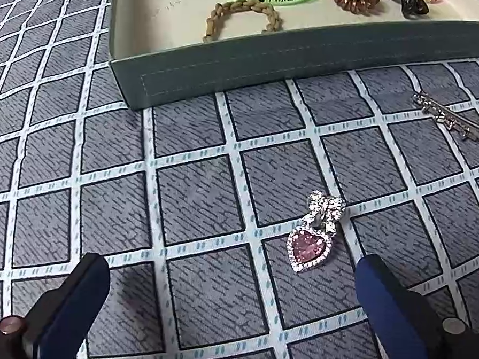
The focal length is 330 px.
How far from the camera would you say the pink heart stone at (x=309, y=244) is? 12.1 centimetres
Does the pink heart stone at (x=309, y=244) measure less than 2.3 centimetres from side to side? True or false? true
